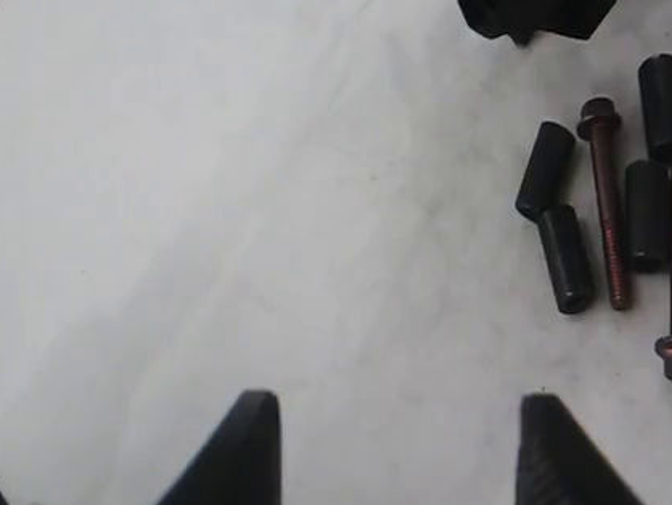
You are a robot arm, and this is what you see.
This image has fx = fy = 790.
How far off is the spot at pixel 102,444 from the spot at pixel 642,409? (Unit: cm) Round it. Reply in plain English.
A straight line from the spot at pixel 642,409 to the spot at pixel 102,444 would be 28cm long.

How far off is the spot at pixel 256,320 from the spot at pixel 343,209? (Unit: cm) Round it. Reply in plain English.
A straight line from the spot at pixel 343,209 to the spot at pixel 256,320 would be 7cm long.

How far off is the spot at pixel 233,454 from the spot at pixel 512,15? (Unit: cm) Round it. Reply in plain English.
A straight line from the spot at pixel 512,15 to the spot at pixel 233,454 would be 24cm long.

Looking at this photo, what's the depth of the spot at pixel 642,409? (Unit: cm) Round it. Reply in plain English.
From the lens, the spot at pixel 642,409 is about 28cm away.

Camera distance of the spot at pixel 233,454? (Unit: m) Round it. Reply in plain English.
The spot at pixel 233,454 lies at roughly 0.10m from the camera.

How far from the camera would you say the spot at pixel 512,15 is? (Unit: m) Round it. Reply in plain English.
The spot at pixel 512,15 sits 0.30m from the camera.

